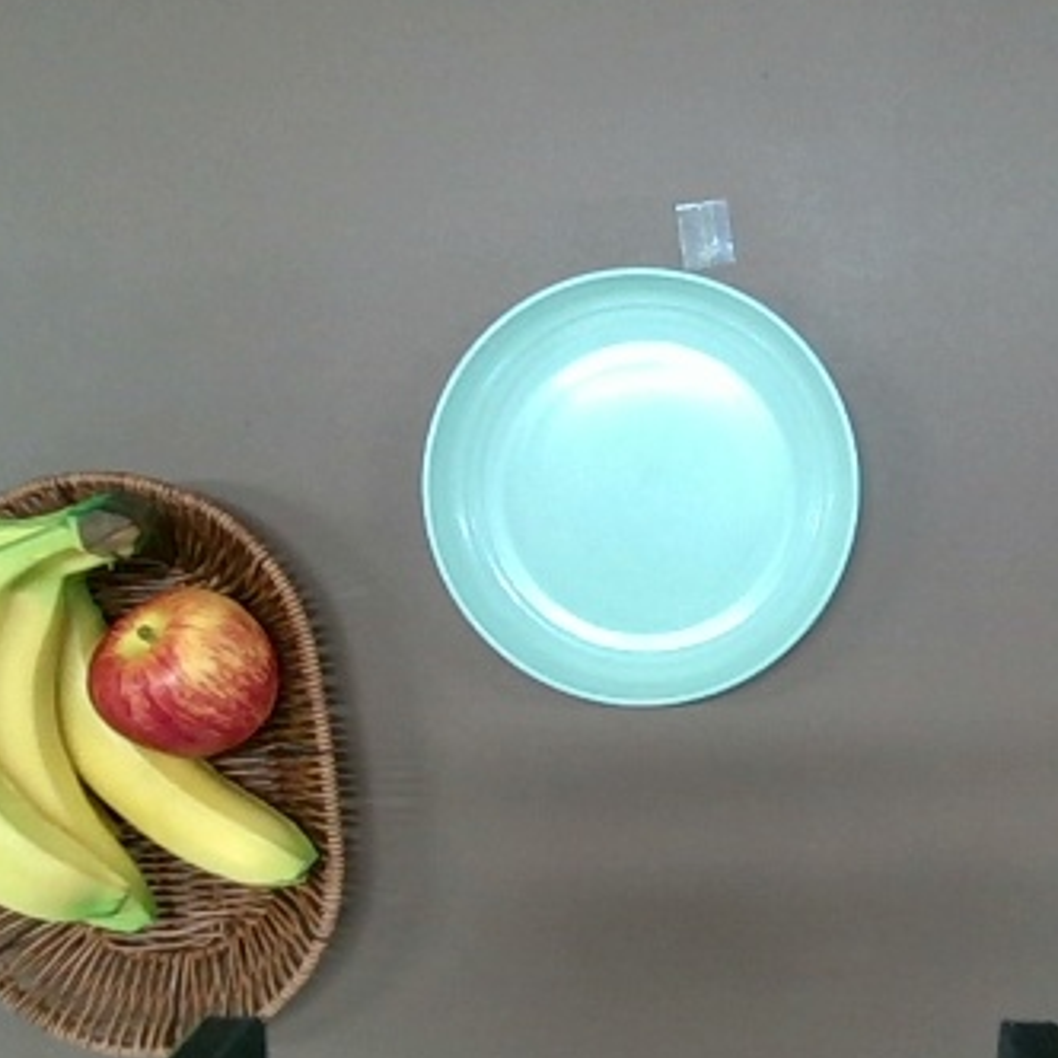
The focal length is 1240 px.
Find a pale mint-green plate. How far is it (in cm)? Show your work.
Location: (645, 463)
Endpoints: (425, 485), (858, 485)
Span in pixels = 858 - 425 = 433 px
Physical span: about 19.7 cm
Distance = focal length * physical span / span in pixels = 1240 * 19.7 / 433 = 56.4 cm
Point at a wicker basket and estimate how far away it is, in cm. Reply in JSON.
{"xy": [227, 948], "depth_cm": 60.5}
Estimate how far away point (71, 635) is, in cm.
55.4
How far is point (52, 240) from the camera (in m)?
0.585
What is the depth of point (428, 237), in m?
0.575
